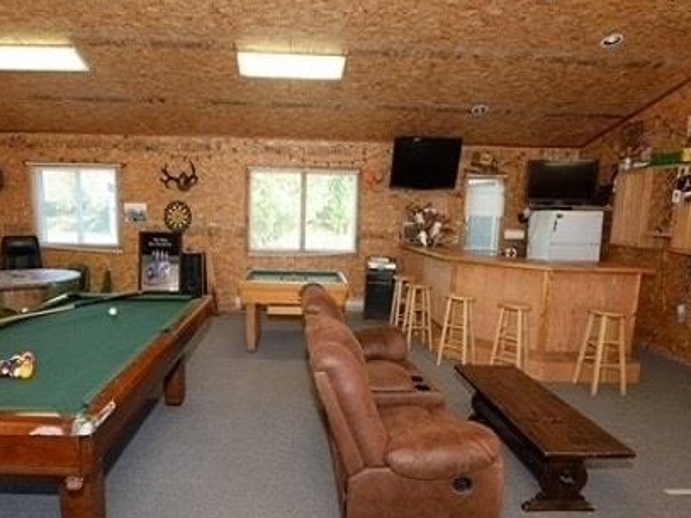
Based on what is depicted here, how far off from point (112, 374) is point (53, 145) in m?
6.69

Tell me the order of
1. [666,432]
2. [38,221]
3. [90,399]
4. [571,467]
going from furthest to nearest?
[38,221]
[666,432]
[571,467]
[90,399]

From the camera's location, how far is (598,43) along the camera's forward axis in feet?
17.9

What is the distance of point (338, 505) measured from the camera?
276 cm

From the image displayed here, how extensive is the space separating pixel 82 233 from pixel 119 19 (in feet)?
13.1

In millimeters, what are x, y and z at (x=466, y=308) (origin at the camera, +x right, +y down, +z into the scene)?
(1258, 533, 5542)

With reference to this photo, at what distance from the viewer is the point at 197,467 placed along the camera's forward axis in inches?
123

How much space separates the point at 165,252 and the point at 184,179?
3.83ft

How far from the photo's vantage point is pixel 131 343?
9.48 feet

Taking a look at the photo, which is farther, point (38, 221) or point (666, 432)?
point (38, 221)

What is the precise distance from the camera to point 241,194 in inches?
313

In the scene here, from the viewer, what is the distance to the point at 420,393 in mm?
3241

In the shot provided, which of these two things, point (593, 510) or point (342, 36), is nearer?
point (593, 510)

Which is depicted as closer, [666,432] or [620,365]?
[666,432]

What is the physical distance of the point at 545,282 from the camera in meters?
5.32

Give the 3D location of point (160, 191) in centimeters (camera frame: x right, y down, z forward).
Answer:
(-291, -105, 776)

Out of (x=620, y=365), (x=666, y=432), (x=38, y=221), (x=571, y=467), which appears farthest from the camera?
(x=38, y=221)

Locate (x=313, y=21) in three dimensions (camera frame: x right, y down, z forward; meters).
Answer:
(-0.34, -2.29, 5.03)

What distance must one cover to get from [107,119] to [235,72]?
7.78 ft

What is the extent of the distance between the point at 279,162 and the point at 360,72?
93.7 inches

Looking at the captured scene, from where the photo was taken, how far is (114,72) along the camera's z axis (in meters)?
5.82

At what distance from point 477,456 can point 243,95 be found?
5.50 metres

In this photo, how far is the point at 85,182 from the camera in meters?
7.69
